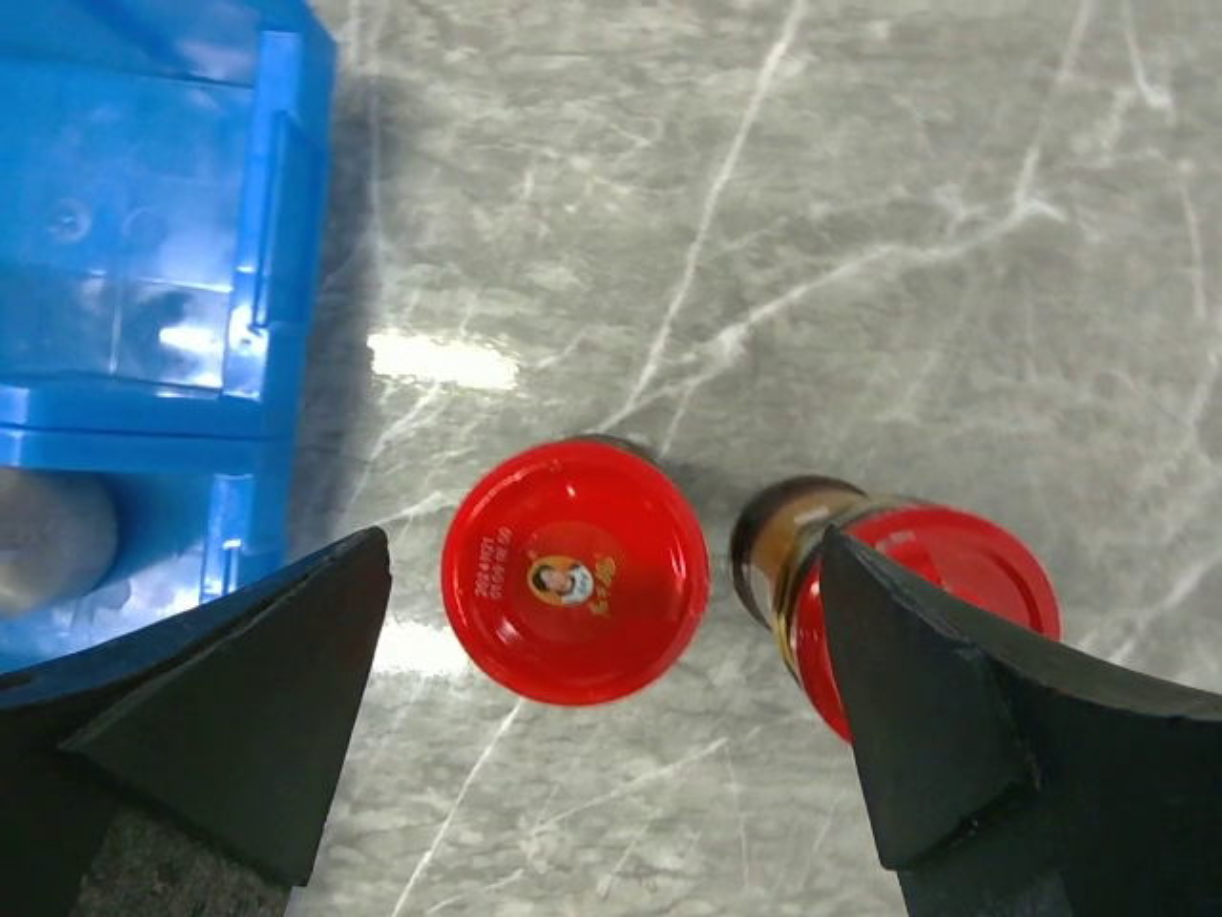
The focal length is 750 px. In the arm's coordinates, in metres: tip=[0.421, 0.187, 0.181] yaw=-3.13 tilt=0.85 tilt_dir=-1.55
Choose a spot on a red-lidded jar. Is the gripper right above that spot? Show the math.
Red-lidded jar: at (575, 558)
Spot straight below the gripper: (607, 529)
Error right in the image ≈ -0.008 m
Error up in the image ≈ -0.007 m
Image right, in the arm's axes = (cos(yaw), sin(yaw)) = (cos(-3.13), sin(-3.13)) = (-1.000, -0.012)
Image up, in the arm's axes = (-sin(yaw), cos(yaw)) = (0.012, -1.000)
Move = error right · image right + error up · image up = -0.008 · (-1.000, -0.012) + (-0.007) · (0.012, -1.000) = (0.008, 0.007) m
Goal = tip + move = (0.421, 0.187) + (0.008, 0.007) = (0.429, 0.194) m
Length of the move = √(0.008² + 0.007²) = 0.011 m
Lined up (within 0.02 m)? 0.011 < 0.02, so yes
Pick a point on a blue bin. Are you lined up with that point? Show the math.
Blue bin: at (167, 123)
Spot straight below the gripper: (607, 529)
Error right in the image ≈ -0.189 m
Error up in the image ≈ 0.152 m
Image right, in the arm's axes = (cos(yaw), sin(yaw)) = (cos(-3.13), sin(-3.13)) = (-1.000, -0.012)
Image up, in the arm's axes = (-sin(yaw), cos(yaw)) = (0.012, -1.000)
Move = error right · image right + error up · image up = -0.189 · (-1.000, -0.012) + 0.152 · (0.012, -1.000) = (0.191, -0.150) m
Goal = tip + move = (0.421, 0.187) + (0.191, -0.150) = (0.612, 0.037) m
Length of the move = √(0.191² + (-0.150)²) = 0.243 m
Lined up (within 0.02 m)? 0.243 ≥ 0.02, so no
